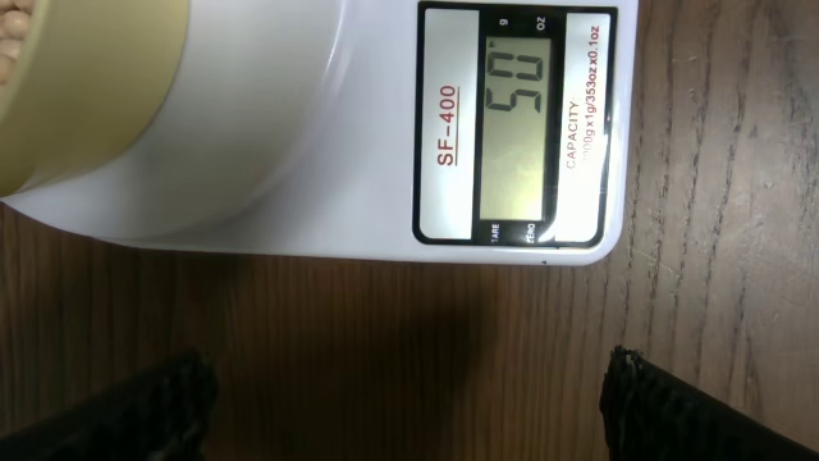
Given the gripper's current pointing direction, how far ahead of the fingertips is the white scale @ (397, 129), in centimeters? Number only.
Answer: 4.9
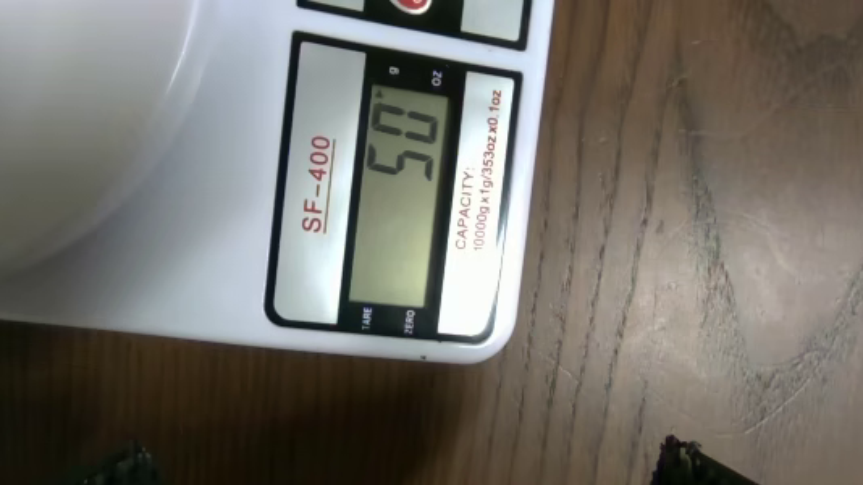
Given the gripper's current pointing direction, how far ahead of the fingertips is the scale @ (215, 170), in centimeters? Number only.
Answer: 4.9
